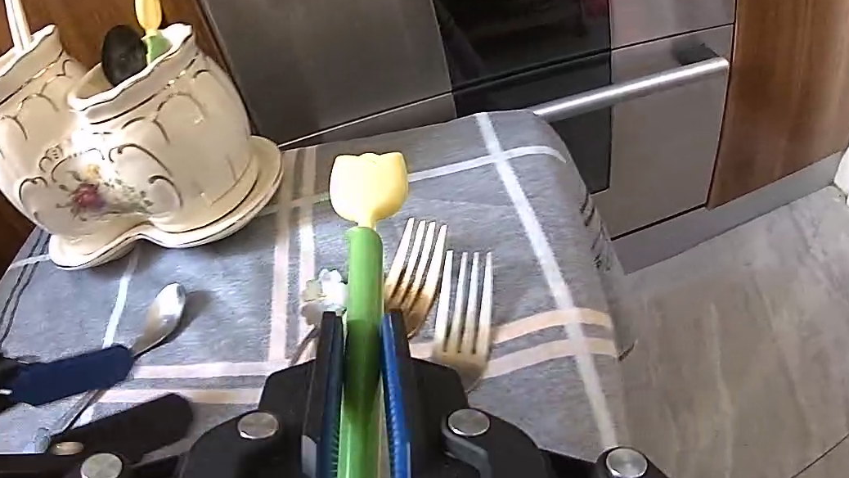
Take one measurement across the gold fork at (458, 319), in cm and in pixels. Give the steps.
True size ≈ 2.4 cm
Edges: (435, 319), (490, 321)
Size in pixels = √((490 − 435)² + (321 − 319)²) = 55 px
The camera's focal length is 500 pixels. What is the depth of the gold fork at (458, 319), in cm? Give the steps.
Depth = focal length × true size / size in pixels = 500 × 2.4 / 55 = 21.8 cm
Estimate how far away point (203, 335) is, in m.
0.249
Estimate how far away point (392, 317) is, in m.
0.121
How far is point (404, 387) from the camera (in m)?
0.089
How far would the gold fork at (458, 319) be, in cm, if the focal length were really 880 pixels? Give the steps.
Depth = focal length × true size / size in pixels = 880 × 2.4 / 55 = 38.4 cm
